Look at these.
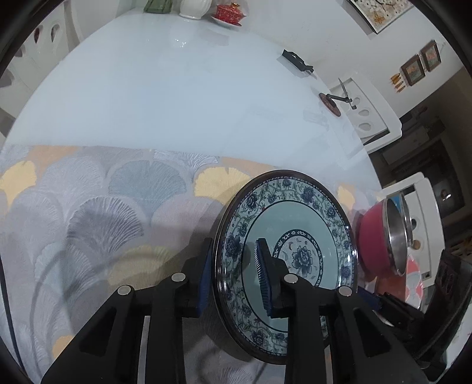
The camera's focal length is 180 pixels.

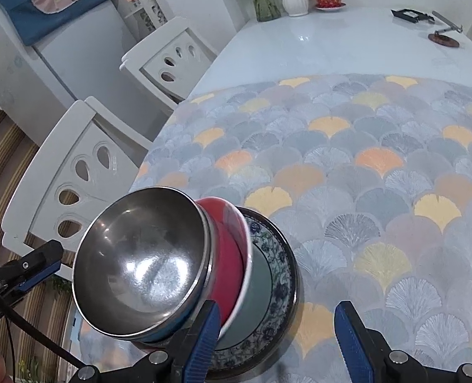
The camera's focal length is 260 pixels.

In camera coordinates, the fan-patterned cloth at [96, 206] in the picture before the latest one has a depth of 9.7 cm.
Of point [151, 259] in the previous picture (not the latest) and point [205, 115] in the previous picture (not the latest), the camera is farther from point [205, 115] in the previous picture (not the latest).
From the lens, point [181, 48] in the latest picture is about 73.5 cm away.
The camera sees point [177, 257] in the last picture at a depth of 17.9 cm.
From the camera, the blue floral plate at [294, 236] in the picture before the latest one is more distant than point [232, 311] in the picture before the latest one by 5.5 cm.
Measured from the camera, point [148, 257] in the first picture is 10.3 cm away.
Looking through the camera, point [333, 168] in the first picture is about 27.1 cm away.
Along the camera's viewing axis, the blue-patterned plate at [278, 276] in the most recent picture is 22.1 cm out.
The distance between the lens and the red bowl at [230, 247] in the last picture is 17.8 cm.
